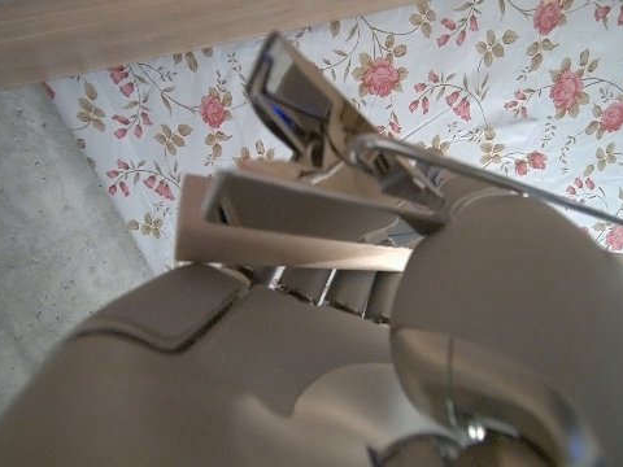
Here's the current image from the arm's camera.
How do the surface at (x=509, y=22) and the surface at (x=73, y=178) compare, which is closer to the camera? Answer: the surface at (x=509, y=22)
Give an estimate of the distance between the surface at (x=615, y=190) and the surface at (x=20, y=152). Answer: 1097 mm
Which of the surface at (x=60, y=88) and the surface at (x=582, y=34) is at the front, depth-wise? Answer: the surface at (x=582, y=34)
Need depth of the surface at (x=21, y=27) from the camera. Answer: 330 mm
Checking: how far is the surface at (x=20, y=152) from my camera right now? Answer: 581 mm
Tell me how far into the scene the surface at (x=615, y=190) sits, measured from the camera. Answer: 492 mm
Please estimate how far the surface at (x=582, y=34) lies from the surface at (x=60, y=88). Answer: 877 mm
